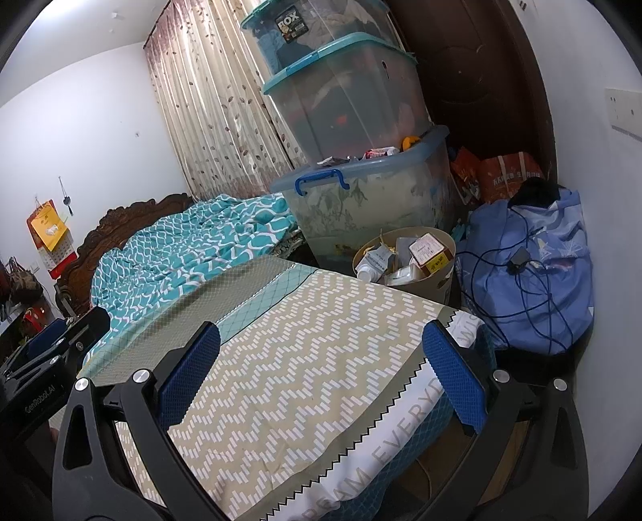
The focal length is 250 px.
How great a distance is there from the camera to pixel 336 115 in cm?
55.2

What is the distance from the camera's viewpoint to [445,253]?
36.7cm

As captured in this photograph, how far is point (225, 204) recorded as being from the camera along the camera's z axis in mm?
1633

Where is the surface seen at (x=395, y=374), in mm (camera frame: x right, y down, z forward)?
(81, 127, 242)

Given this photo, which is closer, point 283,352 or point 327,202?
point 283,352

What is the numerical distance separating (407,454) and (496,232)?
72.2 centimetres

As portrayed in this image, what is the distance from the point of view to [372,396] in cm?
22.8

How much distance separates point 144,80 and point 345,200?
2.985 meters

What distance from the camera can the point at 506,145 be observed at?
0.862 m

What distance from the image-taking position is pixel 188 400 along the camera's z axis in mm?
74

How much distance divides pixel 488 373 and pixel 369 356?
0.229 meters

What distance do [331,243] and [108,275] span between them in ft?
6.192

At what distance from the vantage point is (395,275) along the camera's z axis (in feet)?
1.389

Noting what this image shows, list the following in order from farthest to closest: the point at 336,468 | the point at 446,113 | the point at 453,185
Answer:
1. the point at 446,113
2. the point at 453,185
3. the point at 336,468

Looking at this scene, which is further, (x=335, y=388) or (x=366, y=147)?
(x=366, y=147)

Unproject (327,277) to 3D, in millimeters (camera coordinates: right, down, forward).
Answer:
(12, 37, 467)

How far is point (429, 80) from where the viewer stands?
3.160 feet
